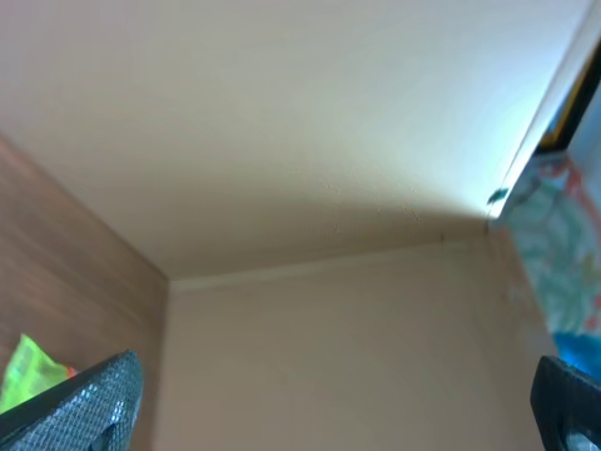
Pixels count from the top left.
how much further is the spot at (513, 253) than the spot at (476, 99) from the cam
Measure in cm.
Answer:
around 27.4 centimetres
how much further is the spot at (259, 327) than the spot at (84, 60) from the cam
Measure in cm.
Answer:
around 41.5 centimetres
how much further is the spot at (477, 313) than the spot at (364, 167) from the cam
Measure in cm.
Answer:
around 14.4 centimetres
